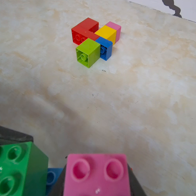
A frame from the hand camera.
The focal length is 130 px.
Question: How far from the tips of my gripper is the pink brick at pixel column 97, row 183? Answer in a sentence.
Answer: It's 1.3 in.

